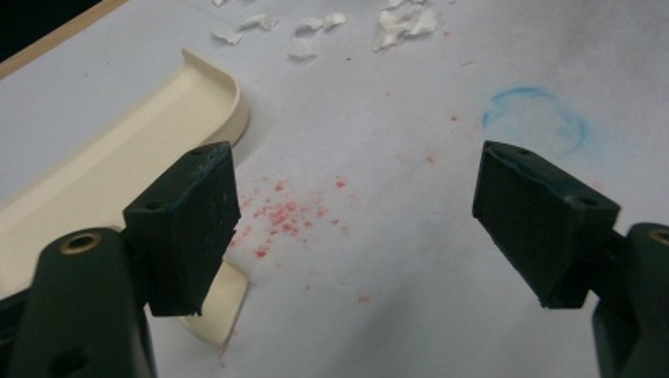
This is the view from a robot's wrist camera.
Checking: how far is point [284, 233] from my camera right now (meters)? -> Point [284, 233] sits about 0.170 meters away.
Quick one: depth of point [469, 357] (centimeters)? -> It's roughly 12.5 centimeters from the lens.
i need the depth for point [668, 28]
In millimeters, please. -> The depth is 185 millimeters.
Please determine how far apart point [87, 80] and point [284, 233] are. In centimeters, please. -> approx 24.4 centimeters
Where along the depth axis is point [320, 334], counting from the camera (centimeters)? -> 14.1 centimeters from the camera.
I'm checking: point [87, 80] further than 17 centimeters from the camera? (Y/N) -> Y.
